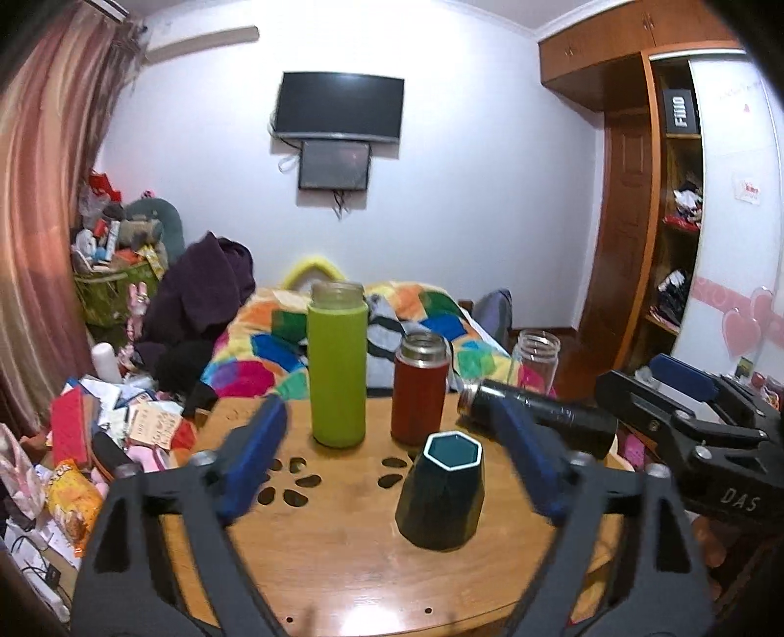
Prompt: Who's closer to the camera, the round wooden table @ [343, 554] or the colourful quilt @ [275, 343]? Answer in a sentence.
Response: Of the colourful quilt @ [275, 343] and the round wooden table @ [343, 554], the one nearer the lens is the round wooden table.

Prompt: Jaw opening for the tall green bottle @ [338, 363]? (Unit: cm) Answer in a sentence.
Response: The physical width of the tall green bottle @ [338, 363] comes out to 6.1 centimetres.

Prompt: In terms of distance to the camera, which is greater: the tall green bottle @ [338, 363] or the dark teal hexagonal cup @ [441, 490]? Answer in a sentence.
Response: Of the tall green bottle @ [338, 363] and the dark teal hexagonal cup @ [441, 490], the camera is farther from the tall green bottle.

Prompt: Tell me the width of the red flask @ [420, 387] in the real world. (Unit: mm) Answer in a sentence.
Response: The real width of the red flask @ [420, 387] is roughly 59 millimetres.

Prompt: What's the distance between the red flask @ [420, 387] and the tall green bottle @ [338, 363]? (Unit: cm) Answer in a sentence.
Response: The actual distance between the red flask @ [420, 387] and the tall green bottle @ [338, 363] is close to 9.1 centimetres.

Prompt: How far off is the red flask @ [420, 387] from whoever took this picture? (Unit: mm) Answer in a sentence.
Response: Looking through the camera, the red flask @ [420, 387] is about 315 millimetres away.

